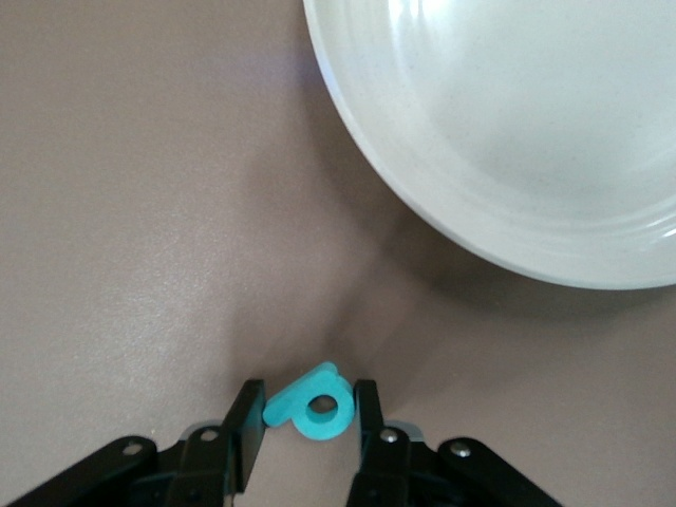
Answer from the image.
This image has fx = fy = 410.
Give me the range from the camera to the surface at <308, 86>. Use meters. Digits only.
0.148
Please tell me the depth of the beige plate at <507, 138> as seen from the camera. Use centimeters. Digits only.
14.3
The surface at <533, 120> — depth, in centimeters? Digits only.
14.4
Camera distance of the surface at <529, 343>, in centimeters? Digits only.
15.8
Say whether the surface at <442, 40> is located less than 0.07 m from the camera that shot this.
no
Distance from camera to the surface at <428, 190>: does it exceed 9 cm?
yes
